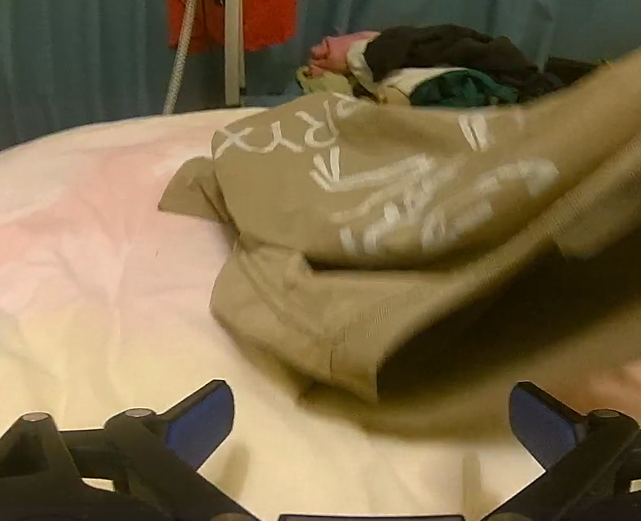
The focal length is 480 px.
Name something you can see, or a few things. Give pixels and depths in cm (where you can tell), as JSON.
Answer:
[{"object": "tan shirt", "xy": [401, 218]}, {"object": "bed", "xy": [50, 275], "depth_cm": 33.5}]

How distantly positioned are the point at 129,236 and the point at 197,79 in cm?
113.8

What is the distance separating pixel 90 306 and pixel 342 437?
0.672 ft

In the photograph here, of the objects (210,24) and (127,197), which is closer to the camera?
(127,197)

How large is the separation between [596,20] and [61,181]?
1.780 meters

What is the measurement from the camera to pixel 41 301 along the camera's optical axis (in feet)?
1.022

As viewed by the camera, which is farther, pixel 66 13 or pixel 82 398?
pixel 66 13

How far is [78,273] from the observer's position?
34.1 centimetres

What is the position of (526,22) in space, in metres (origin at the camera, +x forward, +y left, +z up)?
(1.386, -0.697, 0.844)

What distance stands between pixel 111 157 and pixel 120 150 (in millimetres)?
16

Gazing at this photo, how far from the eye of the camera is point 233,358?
0.885 feet

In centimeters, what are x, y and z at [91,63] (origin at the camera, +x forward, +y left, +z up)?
(139.3, 81.1, 67.4)

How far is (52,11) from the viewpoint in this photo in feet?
4.183

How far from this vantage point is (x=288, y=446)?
0.720 feet

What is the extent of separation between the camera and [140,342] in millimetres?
284

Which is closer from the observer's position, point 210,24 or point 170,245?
point 170,245

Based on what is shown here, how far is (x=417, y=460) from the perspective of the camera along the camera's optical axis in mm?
211

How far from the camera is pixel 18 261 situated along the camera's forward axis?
348 millimetres
